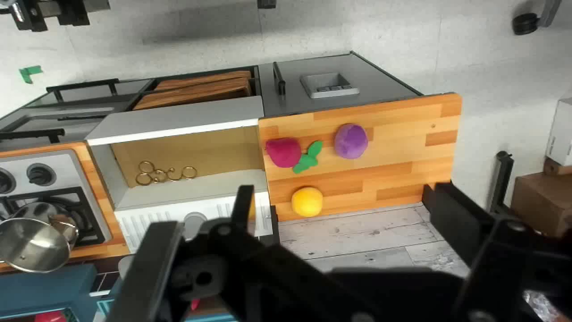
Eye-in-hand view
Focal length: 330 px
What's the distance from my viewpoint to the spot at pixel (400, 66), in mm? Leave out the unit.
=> 1196
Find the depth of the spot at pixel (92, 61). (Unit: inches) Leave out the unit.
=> 42.1
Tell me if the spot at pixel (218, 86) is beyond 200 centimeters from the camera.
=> no
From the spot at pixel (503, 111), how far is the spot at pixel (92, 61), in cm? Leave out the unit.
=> 152.8
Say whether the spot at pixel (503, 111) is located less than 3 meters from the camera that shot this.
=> yes
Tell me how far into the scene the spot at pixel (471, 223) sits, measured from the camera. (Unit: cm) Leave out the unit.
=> 12.9
